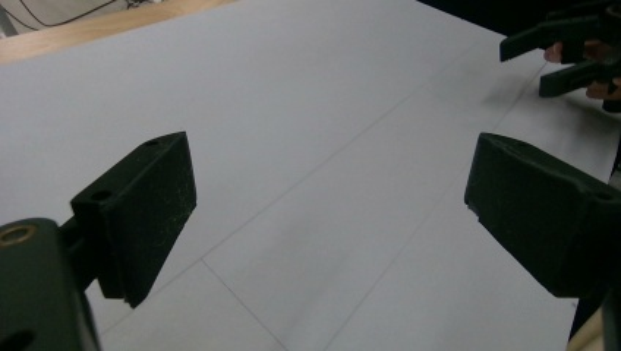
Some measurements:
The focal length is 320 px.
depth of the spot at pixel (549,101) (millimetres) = 388
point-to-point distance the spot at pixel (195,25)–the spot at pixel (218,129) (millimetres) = 206
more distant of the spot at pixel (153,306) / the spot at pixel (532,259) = spot at pixel (153,306)
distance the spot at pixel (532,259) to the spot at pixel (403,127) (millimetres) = 255
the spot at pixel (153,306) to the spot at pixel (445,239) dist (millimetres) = 199
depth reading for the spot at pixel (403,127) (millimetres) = 317
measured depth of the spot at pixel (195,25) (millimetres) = 405
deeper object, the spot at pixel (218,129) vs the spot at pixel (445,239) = spot at pixel (218,129)
